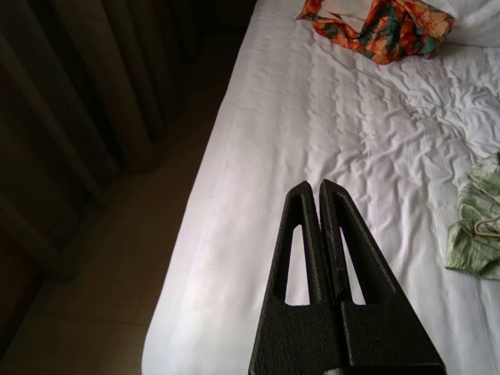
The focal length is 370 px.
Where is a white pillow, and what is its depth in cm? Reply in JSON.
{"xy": [496, 23], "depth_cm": 102.4}
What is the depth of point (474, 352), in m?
0.56
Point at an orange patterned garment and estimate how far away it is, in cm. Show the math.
Pixel: (405, 29)
Endpoints: (316, 32), (449, 32)
Span in pixels = 449 − 316 = 133 px
Real span ≈ 37.3 cm
Depth = focal length × real span ÷ span in pixels = 370 × 37.3 ÷ 133 = 103.8 cm
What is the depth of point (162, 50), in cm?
151.7
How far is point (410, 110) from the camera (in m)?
0.92
